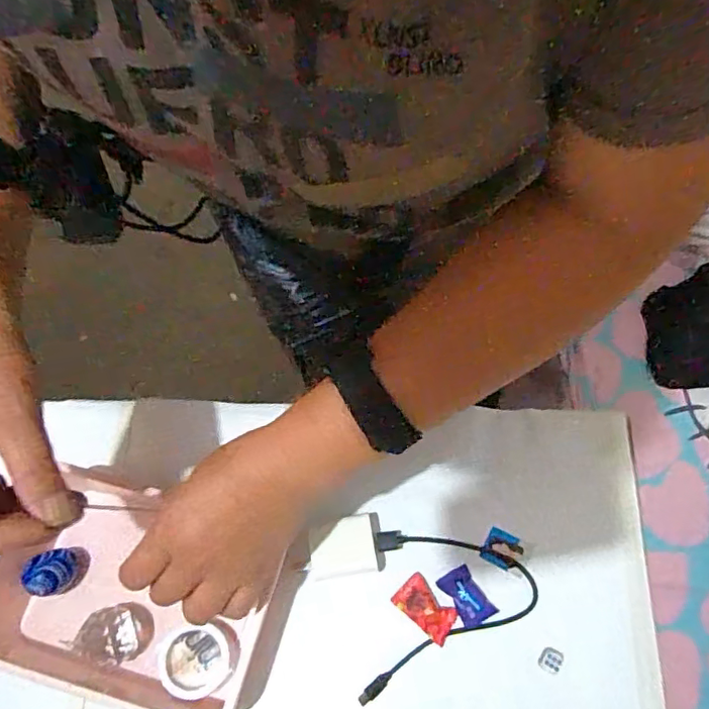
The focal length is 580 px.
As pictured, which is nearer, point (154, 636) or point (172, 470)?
point (154, 636)

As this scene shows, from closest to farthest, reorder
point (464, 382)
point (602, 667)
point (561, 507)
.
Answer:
point (464, 382) → point (602, 667) → point (561, 507)

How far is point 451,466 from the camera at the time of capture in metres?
0.46

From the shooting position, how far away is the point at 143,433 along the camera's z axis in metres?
0.50

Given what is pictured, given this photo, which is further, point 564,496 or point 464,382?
point 564,496

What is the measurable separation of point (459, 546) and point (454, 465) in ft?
0.21

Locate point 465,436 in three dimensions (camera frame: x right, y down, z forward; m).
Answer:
(0.092, 0.072, 0.468)

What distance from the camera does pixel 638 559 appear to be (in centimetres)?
42.2

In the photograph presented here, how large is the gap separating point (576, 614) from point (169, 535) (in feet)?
0.97

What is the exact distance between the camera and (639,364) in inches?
32.80

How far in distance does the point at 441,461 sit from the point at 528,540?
92 millimetres

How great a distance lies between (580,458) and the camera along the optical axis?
18.03 inches

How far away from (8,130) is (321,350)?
0.20 metres

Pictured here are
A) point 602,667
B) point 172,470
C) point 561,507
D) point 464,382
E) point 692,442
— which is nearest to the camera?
point 464,382

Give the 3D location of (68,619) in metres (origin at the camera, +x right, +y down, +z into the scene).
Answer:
(-0.232, 0.218, 0.456)

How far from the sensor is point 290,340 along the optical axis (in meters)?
0.35

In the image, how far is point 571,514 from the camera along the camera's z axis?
0.44 meters

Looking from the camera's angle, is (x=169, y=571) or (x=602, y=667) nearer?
(x=169, y=571)

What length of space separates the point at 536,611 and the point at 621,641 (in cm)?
6.3

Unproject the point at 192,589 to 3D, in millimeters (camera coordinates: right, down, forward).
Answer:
(-98, 145, 341)

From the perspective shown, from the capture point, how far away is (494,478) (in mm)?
455

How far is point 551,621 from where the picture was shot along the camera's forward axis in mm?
402

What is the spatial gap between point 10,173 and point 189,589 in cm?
25.6
